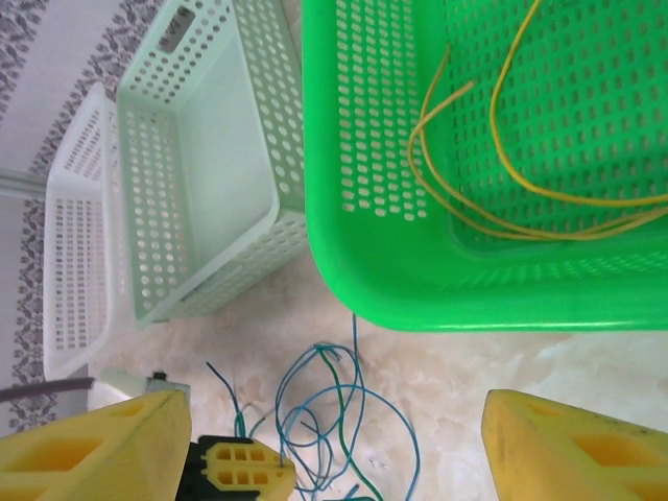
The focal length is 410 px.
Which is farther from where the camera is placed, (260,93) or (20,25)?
(20,25)

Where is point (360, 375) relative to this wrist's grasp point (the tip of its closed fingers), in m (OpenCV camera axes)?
(0.020, 0.057, 0.223)

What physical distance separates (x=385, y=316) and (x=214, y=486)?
163 mm

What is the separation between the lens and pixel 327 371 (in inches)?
13.44

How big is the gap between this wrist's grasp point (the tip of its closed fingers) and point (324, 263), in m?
0.130

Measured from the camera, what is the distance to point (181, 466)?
0.090 metres

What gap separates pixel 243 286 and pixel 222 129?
20.6 cm

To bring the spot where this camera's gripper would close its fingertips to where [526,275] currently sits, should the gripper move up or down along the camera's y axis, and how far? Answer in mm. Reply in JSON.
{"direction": "up", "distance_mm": 26}

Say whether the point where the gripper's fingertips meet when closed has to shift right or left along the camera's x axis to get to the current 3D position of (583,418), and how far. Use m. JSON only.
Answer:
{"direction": "right", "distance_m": 0.045}

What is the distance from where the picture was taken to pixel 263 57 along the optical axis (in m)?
0.350

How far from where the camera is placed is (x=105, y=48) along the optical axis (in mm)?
552

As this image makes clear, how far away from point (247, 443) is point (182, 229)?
0.987 ft

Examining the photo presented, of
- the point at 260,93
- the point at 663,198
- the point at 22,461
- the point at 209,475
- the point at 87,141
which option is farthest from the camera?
the point at 87,141

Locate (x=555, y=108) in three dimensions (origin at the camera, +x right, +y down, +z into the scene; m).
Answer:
(0.127, -0.084, 0.233)

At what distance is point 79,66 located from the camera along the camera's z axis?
22.65 inches

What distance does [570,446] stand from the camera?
0.066 meters

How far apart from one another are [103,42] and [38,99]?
0.175 meters

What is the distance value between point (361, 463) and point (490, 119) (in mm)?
261

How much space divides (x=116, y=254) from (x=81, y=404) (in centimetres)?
52.5

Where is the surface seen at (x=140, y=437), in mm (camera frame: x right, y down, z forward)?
(-34, 32, 72)

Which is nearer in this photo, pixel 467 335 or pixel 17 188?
pixel 467 335

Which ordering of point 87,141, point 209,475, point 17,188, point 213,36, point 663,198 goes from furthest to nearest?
1. point 17,188
2. point 87,141
3. point 213,36
4. point 209,475
5. point 663,198

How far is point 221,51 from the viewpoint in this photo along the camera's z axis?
51.1 cm

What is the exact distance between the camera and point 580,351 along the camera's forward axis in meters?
0.217

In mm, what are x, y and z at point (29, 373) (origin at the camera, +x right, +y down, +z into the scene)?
(-560, 217, 746)

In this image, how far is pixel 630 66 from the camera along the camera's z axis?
20.9cm

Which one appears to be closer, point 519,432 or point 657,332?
point 519,432
